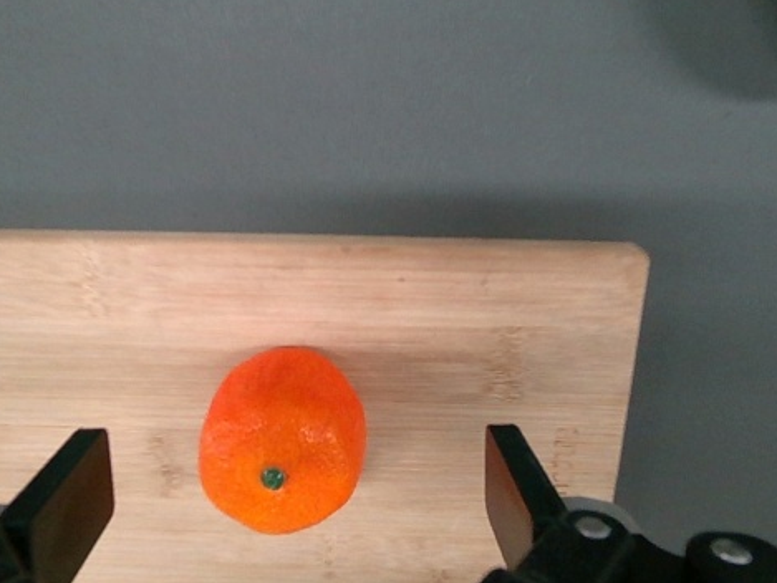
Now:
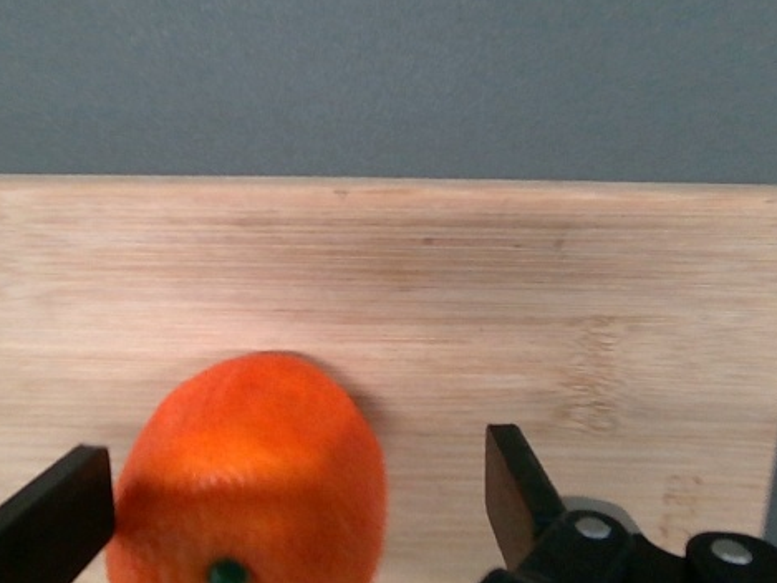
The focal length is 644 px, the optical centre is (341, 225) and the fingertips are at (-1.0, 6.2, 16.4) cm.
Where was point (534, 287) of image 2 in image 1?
[468, 308]
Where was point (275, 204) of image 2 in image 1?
[304, 256]
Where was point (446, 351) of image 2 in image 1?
[412, 348]
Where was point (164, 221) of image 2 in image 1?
[233, 266]
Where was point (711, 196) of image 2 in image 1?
[581, 252]
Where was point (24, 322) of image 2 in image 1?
[139, 328]
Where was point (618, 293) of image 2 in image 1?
[523, 313]
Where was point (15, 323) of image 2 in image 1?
[134, 329]
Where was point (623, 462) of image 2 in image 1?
[527, 419]
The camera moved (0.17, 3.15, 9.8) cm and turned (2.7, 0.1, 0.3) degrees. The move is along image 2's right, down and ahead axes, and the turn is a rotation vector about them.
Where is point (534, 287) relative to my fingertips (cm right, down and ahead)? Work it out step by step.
In image 1: (468, 308)
Lens distortion: small
Without the rotation = (468, 308) rotated by (-2.7, -0.1, -0.3) degrees = (468, 338)
Shift in x = 468 - 534 = -66 px
Pixels from centre = 468 - 341 = 127 px
Depth = (focal length * move right - pixels from centre * move ahead) / shift = (644 * 0.17 - 127 * 9.8) / (-66) = (109.48 - 1244.6) / (-66) = -1135.12 / (-66) = 17.2 cm
Right of the camera = (x - centre x) * depth / focal length = (534 - 341) * 17.2 / 644 = 5.2 cm
Down from the camera = (y - centre y) * depth / focal length = (287 - 225) * 17.2 / 644 = 1.7 cm
Offset = (right, down, depth) - fingertips = (5.2, 1.7, 17.2) - (-1.0, 6.2, 16.4) = (6.2, -4.5, 0.8) cm
Would the fingertips close on that exact spot? no
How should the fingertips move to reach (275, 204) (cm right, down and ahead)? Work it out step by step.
In image 1: (304, 256)
Lens distortion: small
Without the rotation = (304, 256) rotated by (-2.7, -0.1, -0.3) degrees = (303, 287)
Shift in y = 287 - 204 = 83 px
Pixels from centre = 287 - 225 = 62 px
Depth = (focal length * move down - pixels from centre * move ahead) / shift = (644 * 3.15 - 62 * 9.8) / 83 = (2028.6 - 607.6) / 83 = 1421 / 83 = 17.1 cm
Right of the camera = (x - centre x) * depth / focal length = (275 - 341) * 17.1 / 644 = -1.8 cm
Down from the camera = (y - centre y) * depth / focal length = (204 - 225) * 17.1 / 644 = -0.6 cm
Offset = (right, down, depth) - fingertips = (-1.8, -0.6, 17.1) - (-1.0, 6.2, 16.4) = (-0.8, -6.8, 0.7) cm
Would the fingertips close on that exact spot? no
